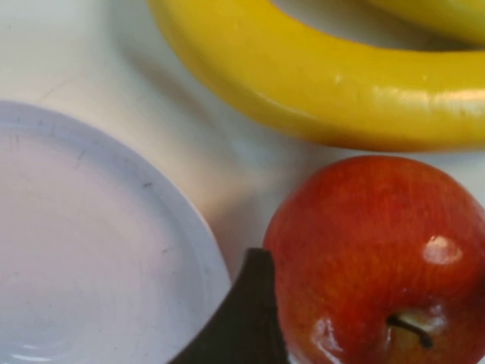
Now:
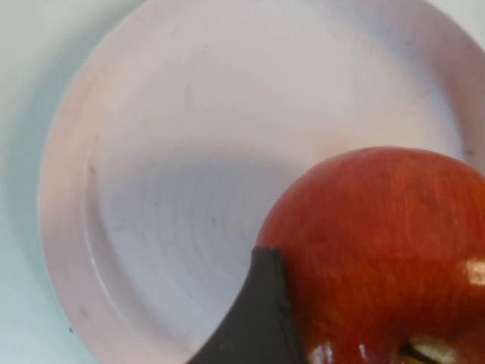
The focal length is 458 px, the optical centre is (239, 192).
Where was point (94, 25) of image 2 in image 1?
out of view
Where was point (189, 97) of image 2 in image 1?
out of view
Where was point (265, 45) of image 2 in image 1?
out of view
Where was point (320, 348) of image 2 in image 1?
moved
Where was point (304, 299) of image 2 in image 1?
moved
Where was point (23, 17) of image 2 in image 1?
out of view
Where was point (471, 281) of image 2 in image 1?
moved
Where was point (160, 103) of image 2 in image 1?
out of view
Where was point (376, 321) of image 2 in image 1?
moved
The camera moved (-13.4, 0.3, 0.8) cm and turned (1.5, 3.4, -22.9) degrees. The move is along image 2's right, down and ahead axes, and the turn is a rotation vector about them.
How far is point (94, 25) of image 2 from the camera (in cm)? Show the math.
Same point in image 1: out of view, so can't triangulate
Estimated depth ≈ 18.6 cm
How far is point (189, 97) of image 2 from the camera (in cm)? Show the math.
Same point in image 1: out of view, so can't triangulate
Estimated depth ≈ 18.6 cm
